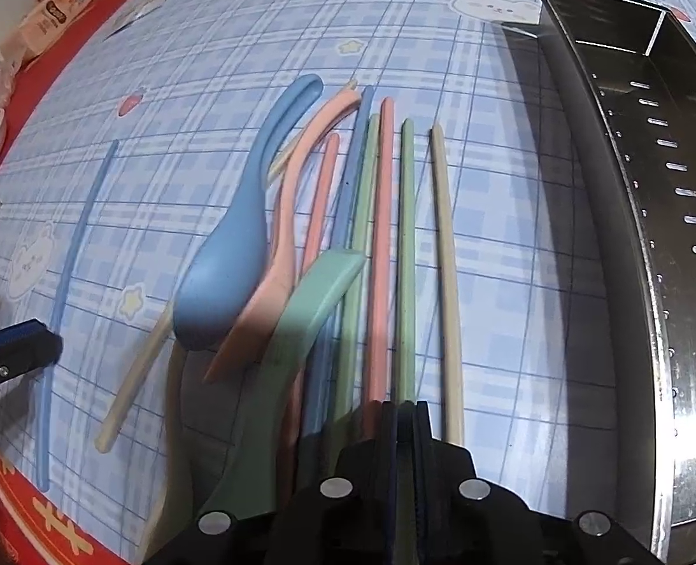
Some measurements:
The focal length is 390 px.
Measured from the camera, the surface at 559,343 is 0.128 m away.
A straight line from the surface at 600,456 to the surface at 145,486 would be 0.189 m long.
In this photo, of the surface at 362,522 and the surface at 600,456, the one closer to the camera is the surface at 362,522.
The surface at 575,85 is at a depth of 0.135 m.
